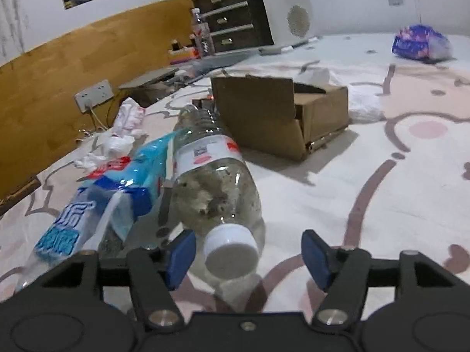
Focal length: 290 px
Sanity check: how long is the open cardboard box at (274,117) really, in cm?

It's 16.1 cm long.

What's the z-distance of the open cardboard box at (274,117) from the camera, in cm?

The open cardboard box at (274,117) sits about 29.9 cm away.

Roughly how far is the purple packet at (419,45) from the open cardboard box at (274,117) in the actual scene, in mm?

Best guess: 446 mm.

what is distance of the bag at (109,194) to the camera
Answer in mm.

Somewhere near 206 mm.

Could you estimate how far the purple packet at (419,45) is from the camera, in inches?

Close to 19.9 in.

